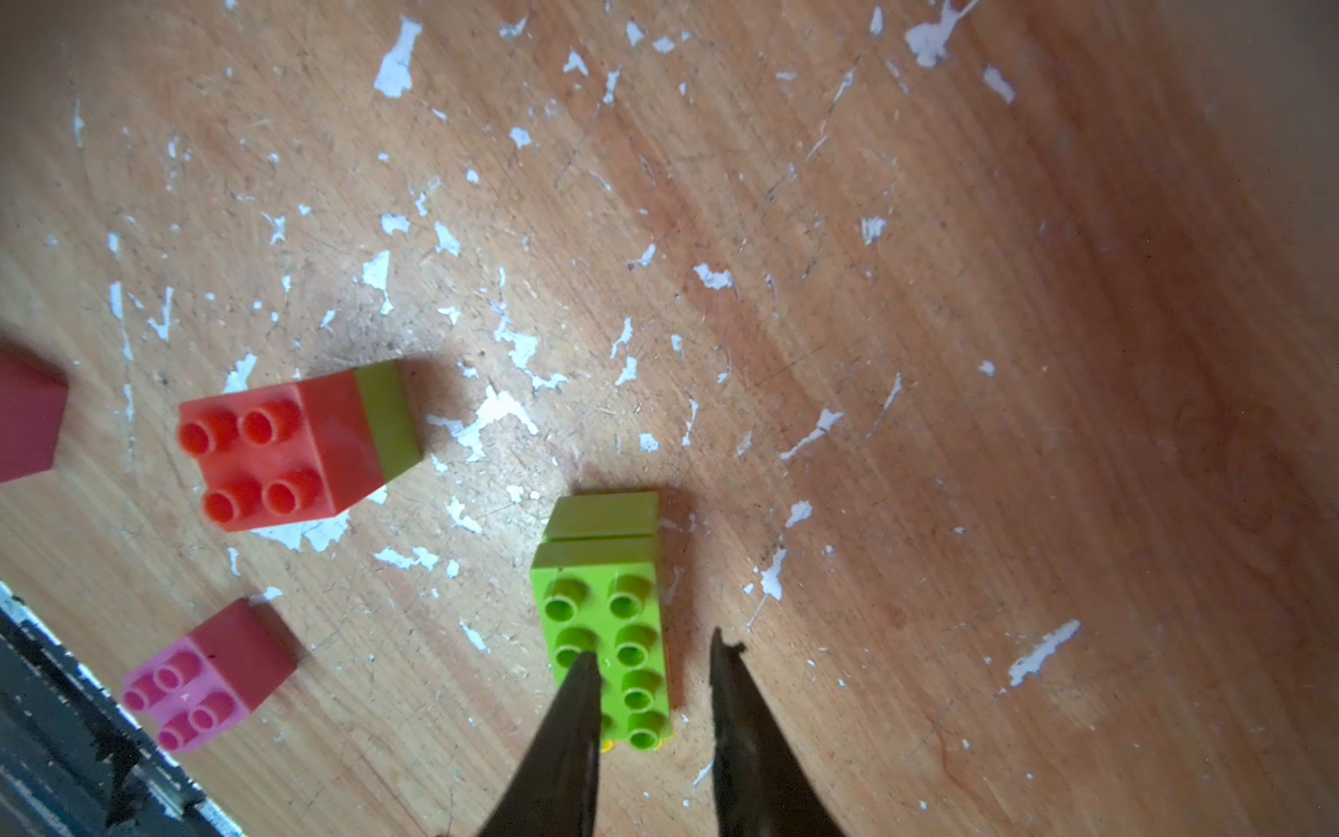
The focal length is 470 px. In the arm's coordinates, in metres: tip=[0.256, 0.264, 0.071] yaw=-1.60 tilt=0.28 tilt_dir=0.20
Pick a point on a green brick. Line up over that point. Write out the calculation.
Green brick: at (609, 637)
Spot straight below the gripper: (666, 600)
Gap right in the picture: about -0.015 m
Gap up in the picture: about -0.009 m
Picture right, in the arm's axes = (cos(yaw), sin(yaw)) = (cos(-1.60), sin(-1.60)) = (-0.029, -1.000)
Picture up, in the arm's axes = (-sin(yaw), cos(yaw)) = (1.000, -0.029)
Move = gap right * picture right + gap up * picture up = -0.015 * (-0.029, -1.000) + (-0.009) * (1.000, -0.029) = (-0.009, 0.015) m
Goal = tip + move = (0.256, 0.264) + (-0.009, 0.015) = (0.247, 0.279) m
Distance to move = sqrt((-0.009)^2 + 0.015^2) = 0.017 m
Lined up to begin with (within 0.02 m)? 0.017 < 0.02, so yes
